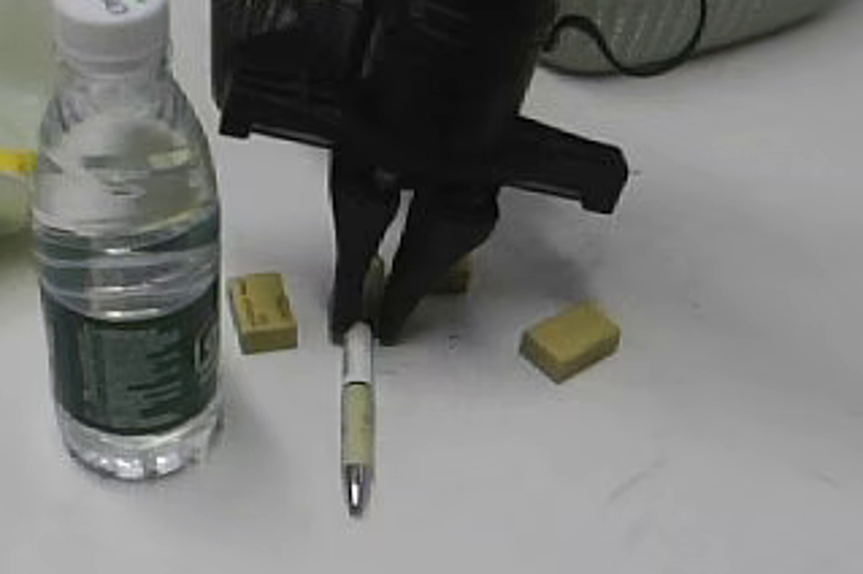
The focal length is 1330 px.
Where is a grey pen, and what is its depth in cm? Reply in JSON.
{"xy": [358, 339], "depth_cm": 50.0}
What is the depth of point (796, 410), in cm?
48.5
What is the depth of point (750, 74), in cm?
63.7
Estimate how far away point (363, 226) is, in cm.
46.4
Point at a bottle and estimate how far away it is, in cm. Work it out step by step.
Location: (125, 190)
Edge pixels: (33, 223), (217, 220)
Span in pixels = √((217 - 33)² + (223 - 220)²) = 184 px
Real span ≈ 5.3 cm
Distance from the camera = focal length × real span / span in pixels = 1330 × 5.3 / 184 = 38.3 cm
